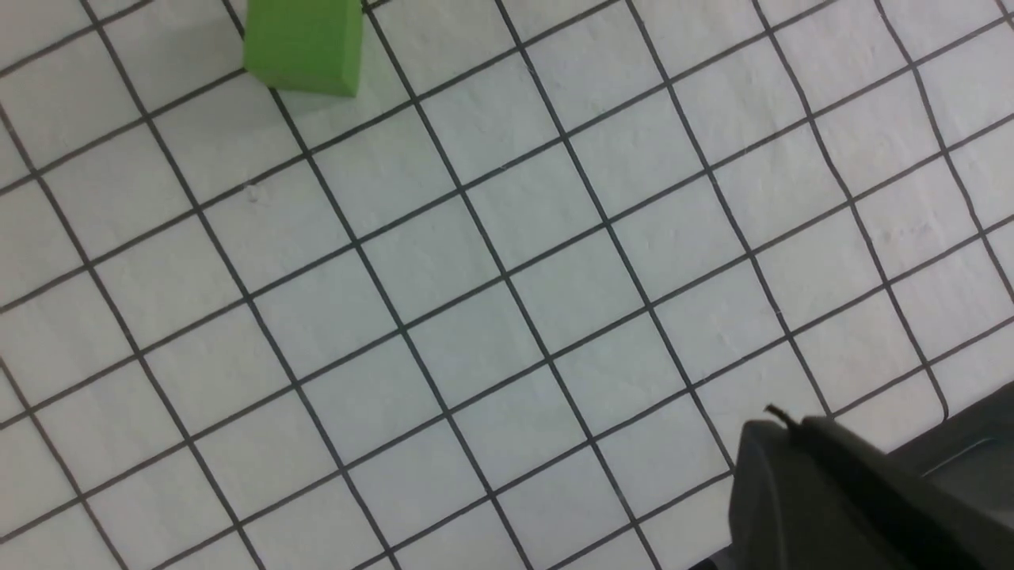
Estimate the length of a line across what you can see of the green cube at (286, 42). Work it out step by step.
Physical span ~ 4.0 cm
Edges: (245, 40), (359, 48)
Span in the image = sqrt((359 - 245)**2 + (48 - 40)**2) = 114 px
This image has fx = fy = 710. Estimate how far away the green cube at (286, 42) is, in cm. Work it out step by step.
Depth = focal length * physical span / span in the image = 710 * 4.0 / 114 = 24.9 cm
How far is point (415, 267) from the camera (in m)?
0.291
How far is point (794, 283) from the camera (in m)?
0.304
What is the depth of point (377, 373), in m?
0.291
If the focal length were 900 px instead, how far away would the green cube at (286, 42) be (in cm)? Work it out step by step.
Depth = focal length * physical span / span in the image = 900 * 4.0 / 114 = 31.6 cm
